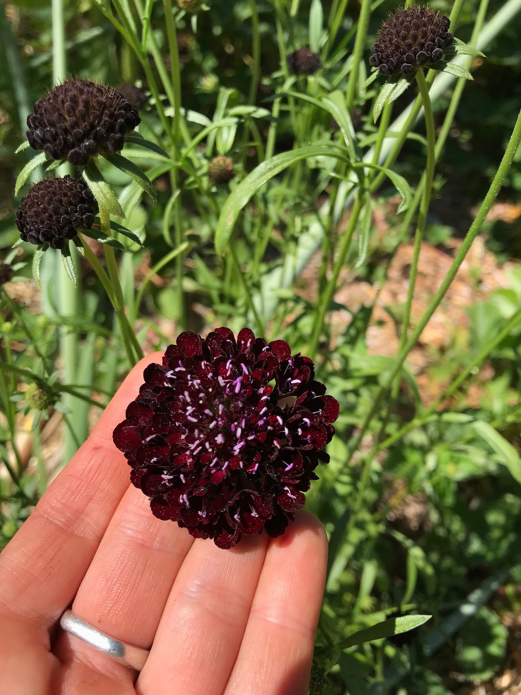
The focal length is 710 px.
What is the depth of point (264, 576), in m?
0.180
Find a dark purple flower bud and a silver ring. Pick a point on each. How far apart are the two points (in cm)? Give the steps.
Dark purple flower bud: at (228, 434), depth ≈ 15.7 cm
Silver ring: at (104, 642), depth ≈ 17.6 cm
Gap across the image ≈ 6.2 cm
Depth gap = 17.6 − 15.7 = 1.9 cm
Straight-line distance = √(gap across the image² + depth gap²) = √(6.2² + 1.9²) = 6.5 cm
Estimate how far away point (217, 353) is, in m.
0.167
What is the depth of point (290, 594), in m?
0.172
